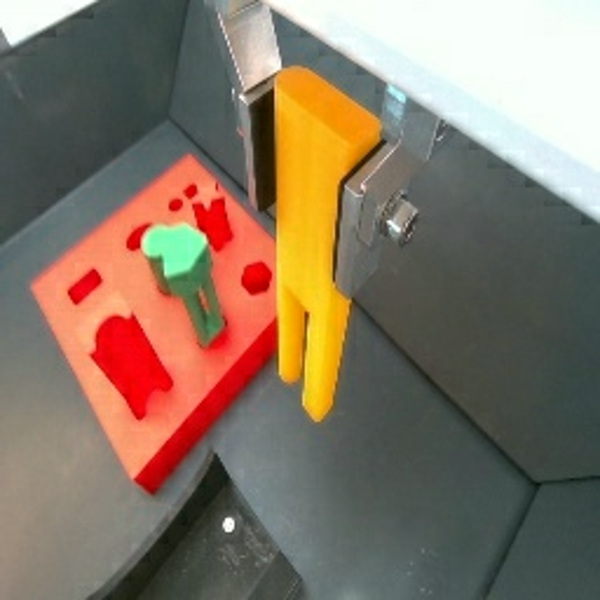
Camera distance of point <519, 514> in inches? Number only. Answer: 14
is point <52, 240> nearer to camera compared to point <85, 502>
Answer yes or no. Answer: No.
Checking: how far is point <247, 116> from my camera right now in inches? Number only. Answer: 5
